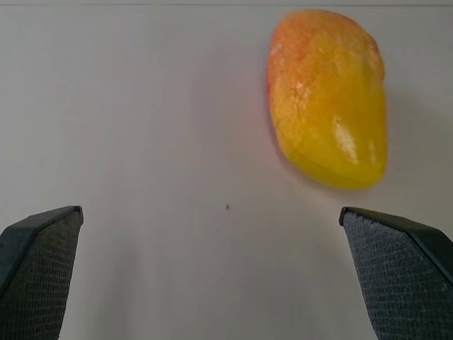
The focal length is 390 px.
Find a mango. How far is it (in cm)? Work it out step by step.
Location: (327, 71)
Edges: (269, 101), (384, 97)
Size in pixels = sqrt((384 - 269)^2 + (101 - 97)^2) = 115 px
Real size: about 4.8 cm
Depth = focal length * real size / size in pixels = 390 * 4.8 / 115 = 16.3 cm
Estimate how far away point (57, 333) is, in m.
0.084
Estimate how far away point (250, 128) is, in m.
0.198
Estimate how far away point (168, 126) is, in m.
0.198
